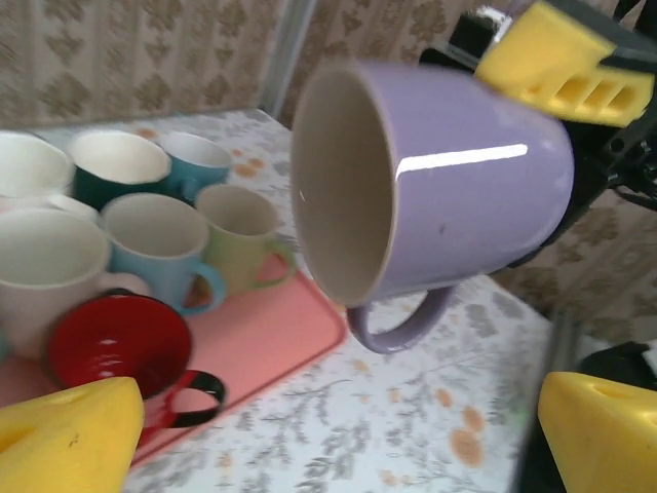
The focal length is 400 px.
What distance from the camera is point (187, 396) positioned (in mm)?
341

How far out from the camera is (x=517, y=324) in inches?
24.83

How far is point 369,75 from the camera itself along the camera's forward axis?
11.8 centimetres

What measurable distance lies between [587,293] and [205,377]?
0.66m

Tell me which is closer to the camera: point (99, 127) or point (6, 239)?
point (6, 239)

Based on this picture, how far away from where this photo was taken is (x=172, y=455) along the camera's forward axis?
1.002 ft

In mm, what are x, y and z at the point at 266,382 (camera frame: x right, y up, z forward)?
(-63, -129, 381)

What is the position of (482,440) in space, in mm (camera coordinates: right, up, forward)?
(165, -211, 433)

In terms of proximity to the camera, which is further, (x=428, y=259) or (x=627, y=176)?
(x=627, y=176)

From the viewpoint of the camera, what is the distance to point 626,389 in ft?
0.26

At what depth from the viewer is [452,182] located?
11.7cm

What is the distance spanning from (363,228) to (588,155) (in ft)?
0.40

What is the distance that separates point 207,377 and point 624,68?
0.910 feet

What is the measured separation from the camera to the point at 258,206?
423 millimetres

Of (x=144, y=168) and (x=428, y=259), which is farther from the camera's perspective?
(x=144, y=168)

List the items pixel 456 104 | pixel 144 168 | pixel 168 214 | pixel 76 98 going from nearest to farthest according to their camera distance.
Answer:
pixel 456 104 < pixel 168 214 < pixel 144 168 < pixel 76 98

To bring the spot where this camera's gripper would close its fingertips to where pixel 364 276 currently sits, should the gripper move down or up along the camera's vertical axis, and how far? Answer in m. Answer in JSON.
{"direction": "up", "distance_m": 0.023}

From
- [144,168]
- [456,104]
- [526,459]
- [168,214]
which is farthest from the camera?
[526,459]

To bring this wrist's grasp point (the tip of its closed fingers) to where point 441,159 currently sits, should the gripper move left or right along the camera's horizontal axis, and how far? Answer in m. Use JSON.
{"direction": "right", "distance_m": 0.030}

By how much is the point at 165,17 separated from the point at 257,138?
23.7 cm

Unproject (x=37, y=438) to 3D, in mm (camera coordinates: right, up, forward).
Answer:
(-49, -31, 65)

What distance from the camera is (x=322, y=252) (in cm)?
17.1

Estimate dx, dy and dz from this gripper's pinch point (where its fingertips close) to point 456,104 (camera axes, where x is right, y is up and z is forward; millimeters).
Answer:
(36, 78, 28)

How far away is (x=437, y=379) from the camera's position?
0.47m

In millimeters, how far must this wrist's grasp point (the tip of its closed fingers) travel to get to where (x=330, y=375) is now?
340

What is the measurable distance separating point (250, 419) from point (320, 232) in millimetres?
246
